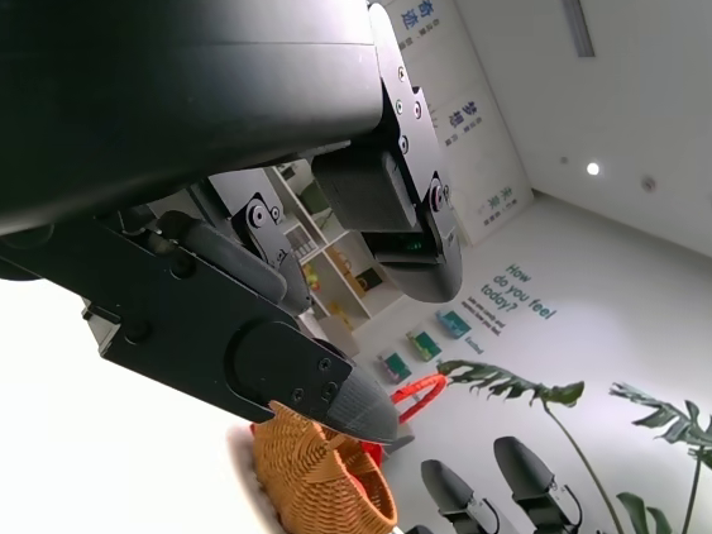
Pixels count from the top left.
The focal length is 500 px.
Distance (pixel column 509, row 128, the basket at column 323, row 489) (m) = 4.0
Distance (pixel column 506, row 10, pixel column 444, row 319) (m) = 2.2
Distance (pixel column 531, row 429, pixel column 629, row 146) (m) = 1.8
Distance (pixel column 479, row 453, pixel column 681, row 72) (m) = 2.3
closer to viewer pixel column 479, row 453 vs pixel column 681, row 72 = pixel column 681, row 72
